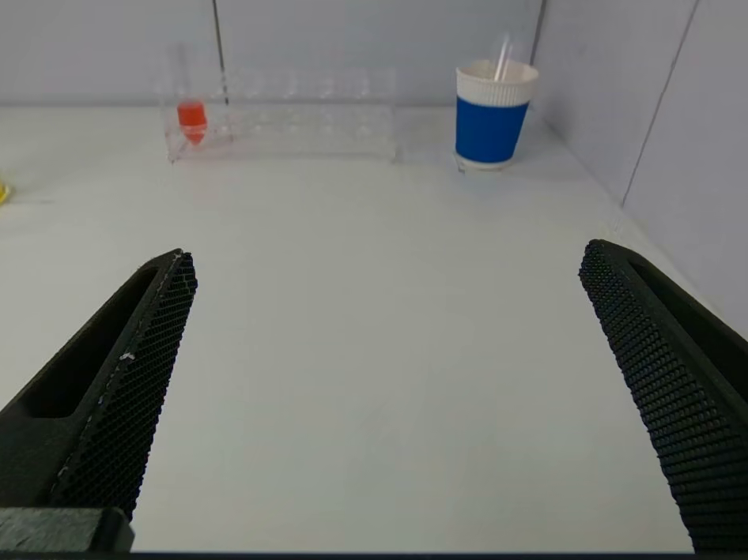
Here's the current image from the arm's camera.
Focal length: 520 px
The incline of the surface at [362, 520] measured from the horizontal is 0 degrees.
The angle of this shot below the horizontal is 37 degrees.
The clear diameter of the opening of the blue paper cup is 0.07 metres.
